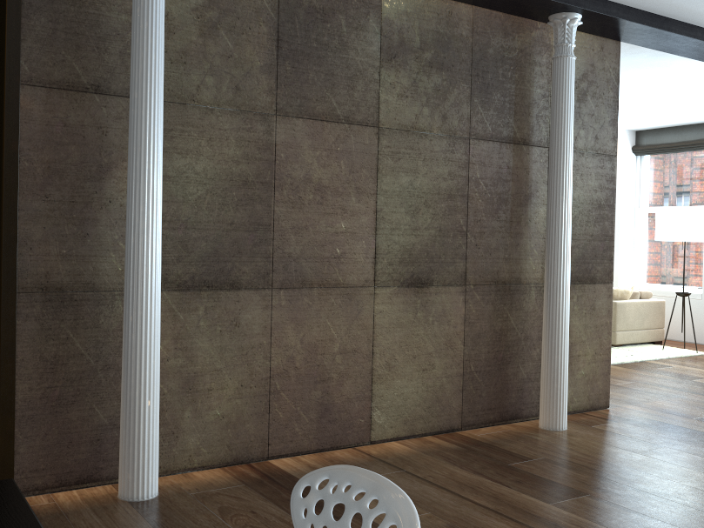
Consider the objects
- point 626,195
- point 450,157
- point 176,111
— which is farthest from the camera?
point 626,195

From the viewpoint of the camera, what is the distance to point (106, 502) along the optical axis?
3.77 meters

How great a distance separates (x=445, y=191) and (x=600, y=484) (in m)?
2.06

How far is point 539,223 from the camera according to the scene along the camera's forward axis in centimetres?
563

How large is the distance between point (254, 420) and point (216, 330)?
22.9 inches

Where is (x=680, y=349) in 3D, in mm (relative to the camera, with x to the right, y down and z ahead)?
(4087, 1059, 9571)

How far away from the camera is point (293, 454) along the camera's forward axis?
4605mm

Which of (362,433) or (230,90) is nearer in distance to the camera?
(230,90)

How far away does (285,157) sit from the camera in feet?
14.7

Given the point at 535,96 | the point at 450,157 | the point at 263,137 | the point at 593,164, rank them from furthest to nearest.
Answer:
the point at 593,164 → the point at 535,96 → the point at 450,157 → the point at 263,137

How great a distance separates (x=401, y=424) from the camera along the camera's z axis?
5.03 meters

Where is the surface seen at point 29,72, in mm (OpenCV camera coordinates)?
(-1558, -924, 3724)

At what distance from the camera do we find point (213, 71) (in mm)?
4226

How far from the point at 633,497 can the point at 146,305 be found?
8.76 feet

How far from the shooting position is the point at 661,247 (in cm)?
1110

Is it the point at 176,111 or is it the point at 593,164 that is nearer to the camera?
the point at 176,111

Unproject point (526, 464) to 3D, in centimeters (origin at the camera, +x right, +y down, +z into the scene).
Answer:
(103, 118, 456)

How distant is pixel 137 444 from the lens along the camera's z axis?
378cm

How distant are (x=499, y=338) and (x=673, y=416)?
5.33 ft

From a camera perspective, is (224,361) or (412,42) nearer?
(224,361)

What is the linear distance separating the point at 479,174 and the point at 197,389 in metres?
2.40

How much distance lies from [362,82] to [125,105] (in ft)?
4.88

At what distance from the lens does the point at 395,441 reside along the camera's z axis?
16.4ft
